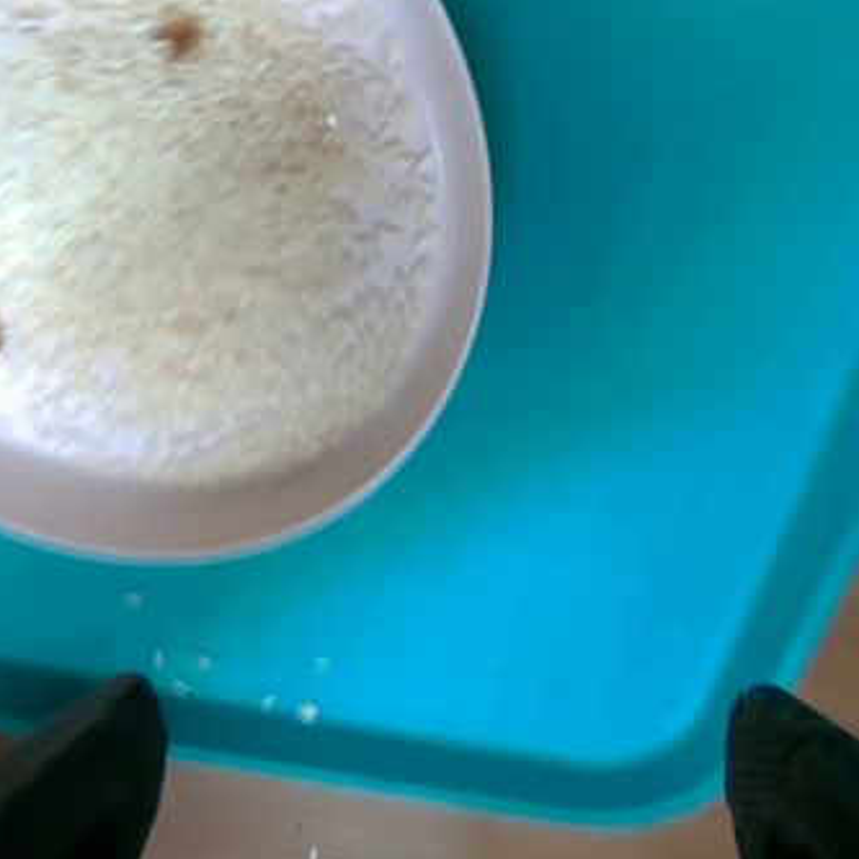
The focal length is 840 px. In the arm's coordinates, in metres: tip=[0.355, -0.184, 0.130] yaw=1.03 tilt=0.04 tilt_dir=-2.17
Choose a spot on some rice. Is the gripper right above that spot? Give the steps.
Rice: at (122, 125)
Where the gripper would land: (468, 349)
Offset right in the image ≈ -0.080 m
Offset up in the image ≈ 0.049 m
Image right, in the arm's axes = (cos(yaw), sin(yaw)) = (cos(1.03), sin(1.03)) = (0.515, 0.857)
Image up, in the arm's axes = (-sin(yaw), cos(yaw)) = (-0.857, 0.515)
Move = offset right * image right + offset up * image up = -0.080 * (0.515, 0.857) + 0.049 * (-0.857, 0.515) = (-0.083, -0.043) m
Target = tip + move = (0.355, -0.184) + (-0.083, -0.043) = (0.272, -0.227) m
Length of the move = sqrt((-0.083)^2 + (-0.043)^2) = 0.093 m
Lined up (within 0.02 m)? 0.093 >= 0.02, so no
